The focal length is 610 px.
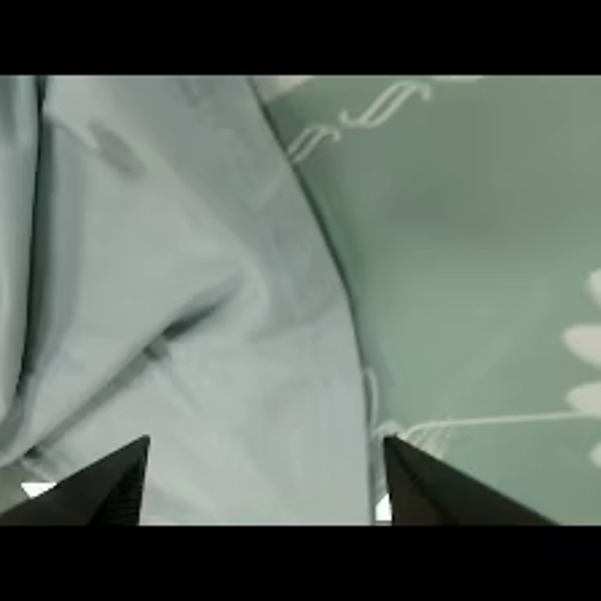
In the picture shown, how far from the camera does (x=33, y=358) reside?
0.387 meters

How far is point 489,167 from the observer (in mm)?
195

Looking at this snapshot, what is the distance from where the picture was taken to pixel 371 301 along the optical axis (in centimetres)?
24.3

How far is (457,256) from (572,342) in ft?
0.152

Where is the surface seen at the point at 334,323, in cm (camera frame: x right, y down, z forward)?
(3.1, -0.4, 25.7)

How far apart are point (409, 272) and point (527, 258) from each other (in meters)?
0.042

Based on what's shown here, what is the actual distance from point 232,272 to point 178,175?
0.161ft

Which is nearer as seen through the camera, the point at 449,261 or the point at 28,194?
the point at 449,261

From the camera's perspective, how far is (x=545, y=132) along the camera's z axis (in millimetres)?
180

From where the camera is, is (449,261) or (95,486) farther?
(449,261)

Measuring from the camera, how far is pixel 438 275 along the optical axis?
22.1 cm

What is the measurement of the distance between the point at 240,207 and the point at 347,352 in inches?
3.02

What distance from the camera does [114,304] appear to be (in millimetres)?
339

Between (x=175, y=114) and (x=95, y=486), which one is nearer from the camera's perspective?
(x=95, y=486)

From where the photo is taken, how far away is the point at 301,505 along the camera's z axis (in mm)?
314

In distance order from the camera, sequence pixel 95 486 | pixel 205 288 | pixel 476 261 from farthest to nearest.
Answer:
pixel 205 288 → pixel 476 261 → pixel 95 486

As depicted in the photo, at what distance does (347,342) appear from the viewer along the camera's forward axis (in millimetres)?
255

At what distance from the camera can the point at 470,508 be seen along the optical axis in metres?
0.141

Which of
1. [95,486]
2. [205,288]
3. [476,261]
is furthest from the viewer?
[205,288]

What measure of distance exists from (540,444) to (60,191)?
0.858 ft

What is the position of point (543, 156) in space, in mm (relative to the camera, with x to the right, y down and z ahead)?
(85, -53, 185)

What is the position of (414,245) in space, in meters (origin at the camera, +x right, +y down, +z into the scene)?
(0.055, -0.032, 0.222)

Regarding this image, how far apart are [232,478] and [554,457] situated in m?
0.174
